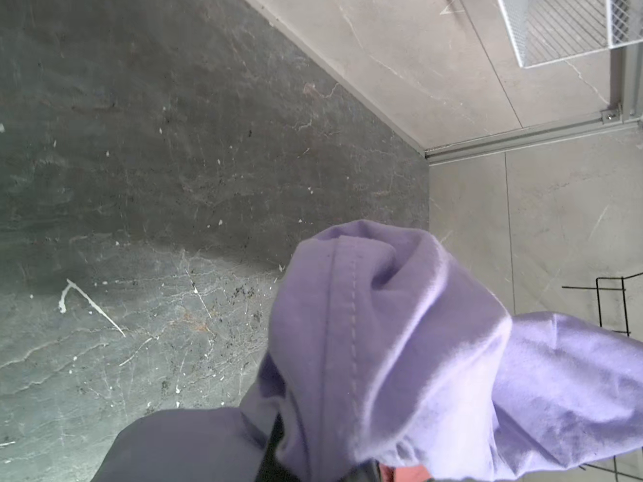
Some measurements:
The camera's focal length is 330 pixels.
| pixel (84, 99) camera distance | 28.5 centimeters. |
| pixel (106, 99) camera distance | 29.8 centimeters. |
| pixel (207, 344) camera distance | 37.4 centimeters. |
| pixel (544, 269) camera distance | 74.2 centimeters. |
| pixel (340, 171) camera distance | 58.1 centimeters. |
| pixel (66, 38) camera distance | 27.4 centimeters. |
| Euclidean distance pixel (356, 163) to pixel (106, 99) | 42.0 centimeters. |
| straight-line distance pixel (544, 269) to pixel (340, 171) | 52.0 centimeters. |
